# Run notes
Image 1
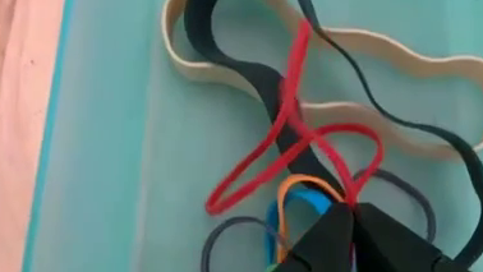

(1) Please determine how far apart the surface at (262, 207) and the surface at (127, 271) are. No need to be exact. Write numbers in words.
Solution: fifty-two millimetres
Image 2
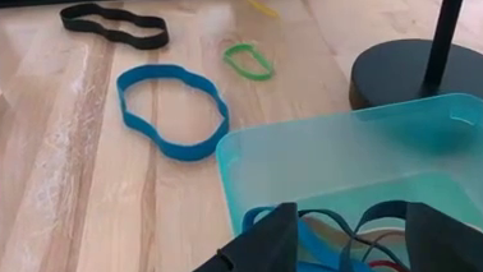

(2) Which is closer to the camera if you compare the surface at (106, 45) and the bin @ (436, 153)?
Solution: the bin @ (436, 153)
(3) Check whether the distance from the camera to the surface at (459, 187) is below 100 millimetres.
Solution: no
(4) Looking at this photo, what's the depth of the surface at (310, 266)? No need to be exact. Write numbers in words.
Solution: two hundred thirty millimetres
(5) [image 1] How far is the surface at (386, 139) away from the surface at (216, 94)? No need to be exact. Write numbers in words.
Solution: seventy-two millimetres
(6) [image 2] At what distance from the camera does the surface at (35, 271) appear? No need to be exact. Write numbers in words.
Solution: two hundred seventy-nine millimetres
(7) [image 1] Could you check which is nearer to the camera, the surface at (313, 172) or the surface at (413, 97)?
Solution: the surface at (313, 172)
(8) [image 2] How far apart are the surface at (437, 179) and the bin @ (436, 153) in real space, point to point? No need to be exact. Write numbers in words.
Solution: twenty-six millimetres
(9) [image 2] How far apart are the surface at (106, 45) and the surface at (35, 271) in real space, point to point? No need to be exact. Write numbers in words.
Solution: two hundred ninety-two millimetres
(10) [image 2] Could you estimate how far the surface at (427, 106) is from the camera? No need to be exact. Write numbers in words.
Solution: two hundred eighty-four millimetres
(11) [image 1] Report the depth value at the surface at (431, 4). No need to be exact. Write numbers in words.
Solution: one hundred eighty-seven millimetres
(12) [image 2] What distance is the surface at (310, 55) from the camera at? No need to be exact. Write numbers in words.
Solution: four hundred fifty-six millimetres
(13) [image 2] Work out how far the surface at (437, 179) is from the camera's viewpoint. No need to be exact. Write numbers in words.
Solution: two hundred ninety-nine millimetres
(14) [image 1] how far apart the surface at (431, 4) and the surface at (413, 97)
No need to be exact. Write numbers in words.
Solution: fifty-one millimetres
